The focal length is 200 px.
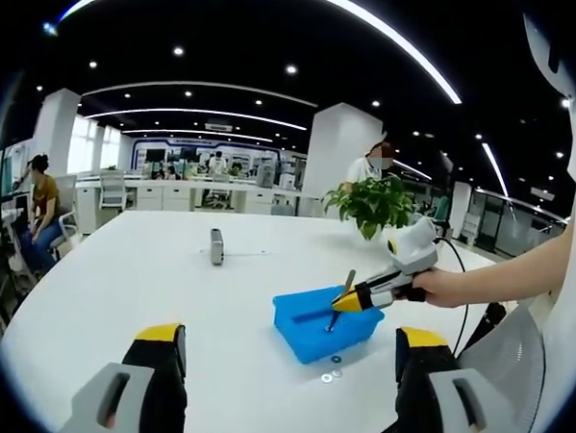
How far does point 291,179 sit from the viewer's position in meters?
3.486

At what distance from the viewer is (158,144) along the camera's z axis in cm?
490.9

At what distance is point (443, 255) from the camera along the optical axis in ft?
2.918

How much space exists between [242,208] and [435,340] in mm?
2857

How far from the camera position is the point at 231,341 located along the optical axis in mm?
261

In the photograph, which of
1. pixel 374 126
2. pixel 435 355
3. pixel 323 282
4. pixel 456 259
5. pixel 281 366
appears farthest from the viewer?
pixel 374 126

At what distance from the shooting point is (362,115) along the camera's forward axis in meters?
2.870

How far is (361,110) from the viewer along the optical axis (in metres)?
2.865

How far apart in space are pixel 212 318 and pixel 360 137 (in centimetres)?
326.7

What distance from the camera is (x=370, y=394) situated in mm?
175

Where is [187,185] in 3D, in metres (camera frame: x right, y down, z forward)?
(-1.262, -0.410, 2.325)

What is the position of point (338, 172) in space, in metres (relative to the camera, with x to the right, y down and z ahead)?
(0.759, -0.662, 2.929)

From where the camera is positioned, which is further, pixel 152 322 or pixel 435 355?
pixel 152 322

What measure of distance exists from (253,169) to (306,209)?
2.438 meters

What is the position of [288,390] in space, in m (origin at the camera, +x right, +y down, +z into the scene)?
(0.000, 0.218, 0.187)

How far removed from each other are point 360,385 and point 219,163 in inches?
215.29

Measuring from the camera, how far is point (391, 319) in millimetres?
352

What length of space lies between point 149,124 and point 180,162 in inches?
71.84

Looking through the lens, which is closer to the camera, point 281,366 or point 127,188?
point 281,366

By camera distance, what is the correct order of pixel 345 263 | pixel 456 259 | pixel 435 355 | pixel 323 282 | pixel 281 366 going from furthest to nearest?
pixel 456 259 > pixel 345 263 > pixel 323 282 > pixel 281 366 > pixel 435 355

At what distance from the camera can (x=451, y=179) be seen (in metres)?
1.526

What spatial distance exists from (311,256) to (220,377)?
510mm

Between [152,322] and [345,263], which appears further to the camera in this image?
[345,263]
